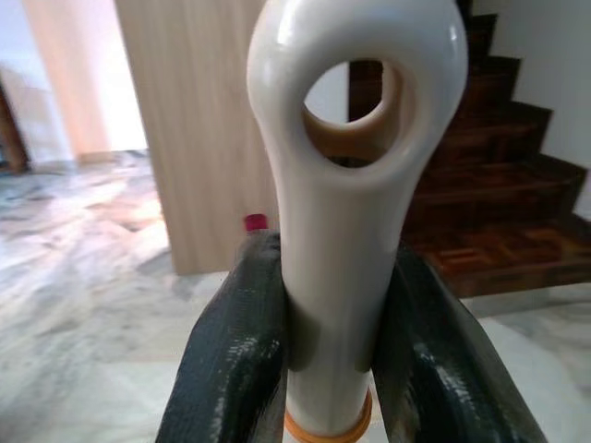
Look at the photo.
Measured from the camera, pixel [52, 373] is 1.07 m away.
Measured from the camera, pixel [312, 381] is 0.08 m away.
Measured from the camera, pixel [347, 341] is 0.07 m away.
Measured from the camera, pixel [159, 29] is 1.10 m away.
